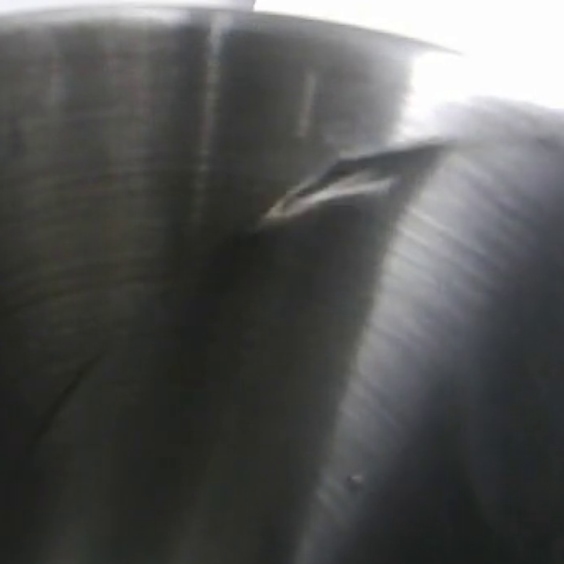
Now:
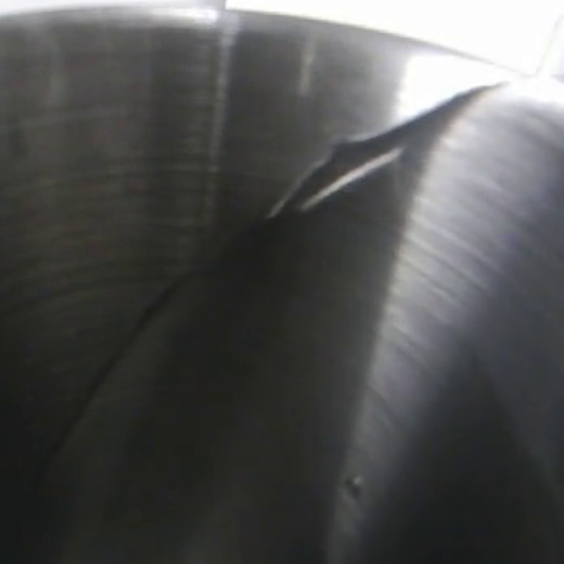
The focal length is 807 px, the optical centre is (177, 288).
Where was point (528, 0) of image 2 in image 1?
[555, 48]
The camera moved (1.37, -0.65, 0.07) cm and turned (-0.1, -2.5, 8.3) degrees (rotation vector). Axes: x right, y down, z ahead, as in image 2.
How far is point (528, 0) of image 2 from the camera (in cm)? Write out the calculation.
Match in image 1: (555, 48)
Lens distortion: small
Corrected for the turn = (555, 48) rotated by (0.1, 2.5, -8.3) degrees = (559, -14)
Disparity in x = 559 - 528 = 31 px
Pixels from centre = 559 - 177 = 382 px
Depth = (focal length * move right - pixels from centre * move ahead) / disparity = (807 * 1.37 - 382 * 0.07) / 31 = (1105.59 - 26.74) / 31 = 1078.85 / 31 = 34.8 cm
